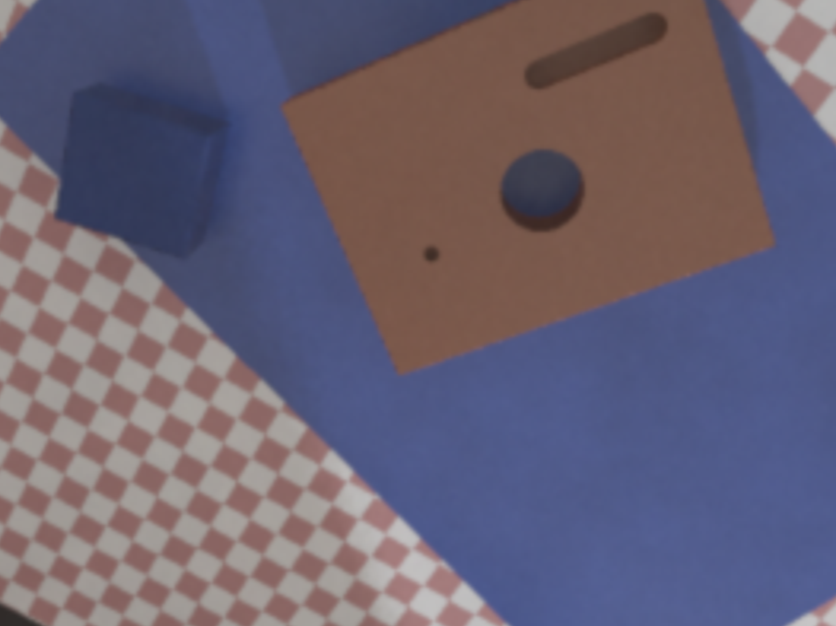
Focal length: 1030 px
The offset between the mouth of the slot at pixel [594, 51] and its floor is 8 millimeters.
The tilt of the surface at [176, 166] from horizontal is 0 degrees.
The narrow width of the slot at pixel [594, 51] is 10 millimeters.
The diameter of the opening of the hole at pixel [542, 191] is 29 millimeters.
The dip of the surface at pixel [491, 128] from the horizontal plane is 0 degrees.
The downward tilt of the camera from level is 70 degrees.
